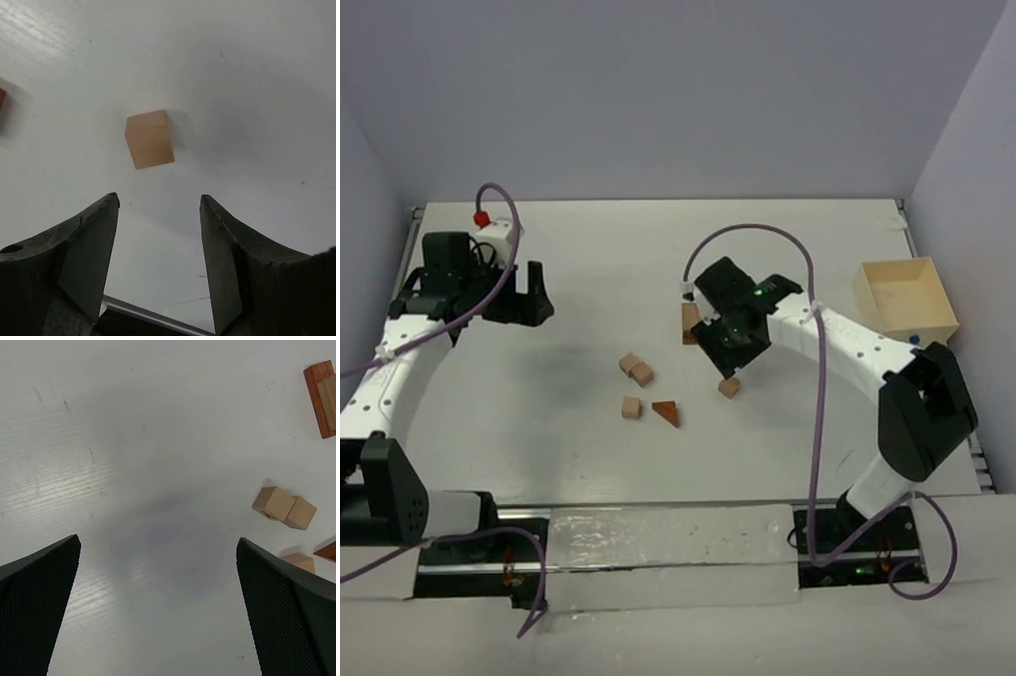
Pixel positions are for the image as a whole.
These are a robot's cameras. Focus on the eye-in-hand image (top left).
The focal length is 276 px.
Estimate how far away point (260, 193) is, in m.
0.261
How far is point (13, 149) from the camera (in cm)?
22.1
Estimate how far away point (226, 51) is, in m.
0.191
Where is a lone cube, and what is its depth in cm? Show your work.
Pixel: (149, 139)
Opposite edges: (143, 113), (154, 165)
Span in pixels = sqrt((154 - 143)^2 + (165 - 113)^2) = 53 px
Actual span ≈ 4.0 cm
Depth = focal length * actual span / span in pixels = 276 * 4.0 / 53 = 20.8 cm
